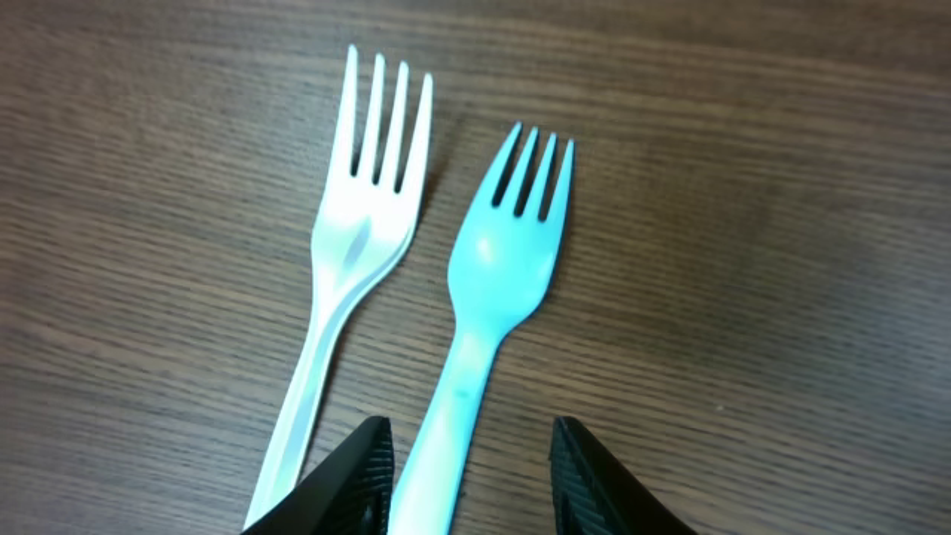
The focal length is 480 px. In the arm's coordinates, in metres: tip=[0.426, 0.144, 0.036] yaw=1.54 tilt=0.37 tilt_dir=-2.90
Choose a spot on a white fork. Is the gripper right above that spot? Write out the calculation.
White fork: at (364, 225)
Spot straight below the gripper: (488, 374)
Offset right in the image ~ -0.035 m
Offset up in the image ~ 0.041 m
Image right, in the arm's axes = (cos(yaw), sin(yaw)) = (cos(1.54), sin(1.54)) = (0.031, 1.000)
Image up, in the arm's axes = (-sin(yaw), cos(yaw)) = (-1.000, 0.031)
Move = offset right * image right + offset up * image up = -0.035 * (0.031, 1.000) + 0.041 * (-1.000, 0.031) = (-0.042, -0.034) m
New position = tip + move = (0.426, 0.144) + (-0.042, -0.034) = (0.384, 0.110) m
Distance to move = sqrt((-0.042)**2 + (-0.034)**2) = 0.054 m
Lined up (within 0.02 m)? 0.054 >= 0.02, so no
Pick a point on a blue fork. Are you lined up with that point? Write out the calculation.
Blue fork: at (507, 242)
Spot straight below the gripper: (488, 374)
Offset right in the image ~ 0.005 m
Offset up in the image ~ 0.037 m
Image right, in the arm's axes = (cos(yaw), sin(yaw)) = (cos(1.54), sin(1.54)) = (0.031, 1.000)
Image up, in the arm's axes = (-sin(yaw), cos(yaw)) = (-1.000, 0.031)
Move = offset right * image right + offset up * image up = 0.005 * (0.031, 1.000) + 0.037 * (-1.000, 0.031) = (-0.037, 0.006) m
New position = tip + move = (0.426, 0.144) + (-0.037, 0.006) = (0.389, 0.150) m
Distance to move = sqrt((-0.037)**2 + 0.006**2) = 0.037 m
Lined up (within 0.02 m)? 0.037 >= 0.02, so no
